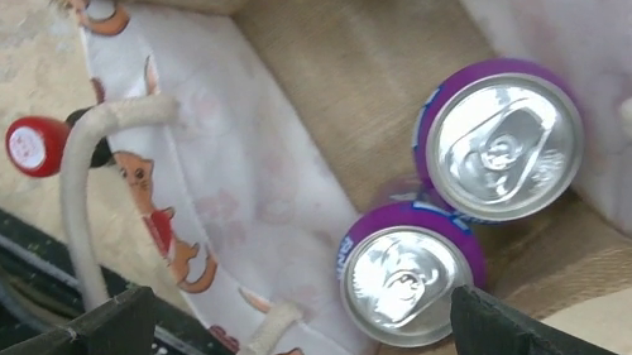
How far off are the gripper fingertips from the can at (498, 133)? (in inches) Around 3.8 inches, I'd say.
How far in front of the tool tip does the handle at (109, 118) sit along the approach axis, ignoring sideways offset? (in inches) Estimated 2.7 inches.
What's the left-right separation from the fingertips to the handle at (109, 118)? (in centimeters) I'd say 7.1 centimeters to the left.
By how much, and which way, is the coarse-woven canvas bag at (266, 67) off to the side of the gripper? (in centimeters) Looks like 2.3 centimeters to the left.
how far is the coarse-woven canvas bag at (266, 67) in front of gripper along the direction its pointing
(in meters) The coarse-woven canvas bag at (266, 67): 0.192 meters.
